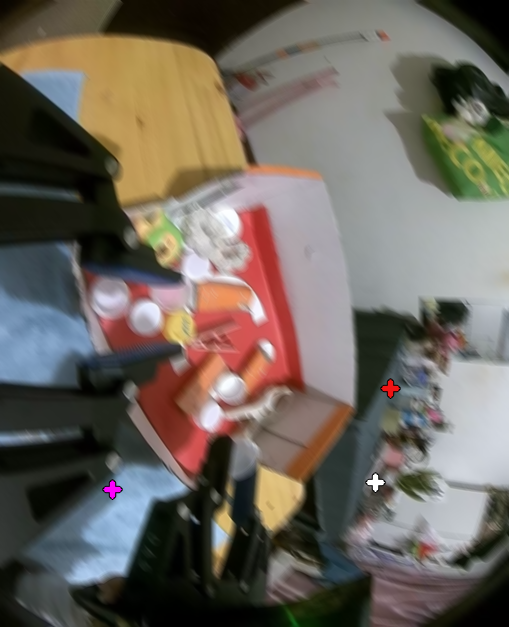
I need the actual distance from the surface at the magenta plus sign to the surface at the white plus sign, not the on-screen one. Roughly 123.0 cm.
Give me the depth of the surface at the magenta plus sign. Roughly 16.7 cm.
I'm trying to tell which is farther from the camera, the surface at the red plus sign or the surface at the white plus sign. The surface at the white plus sign.
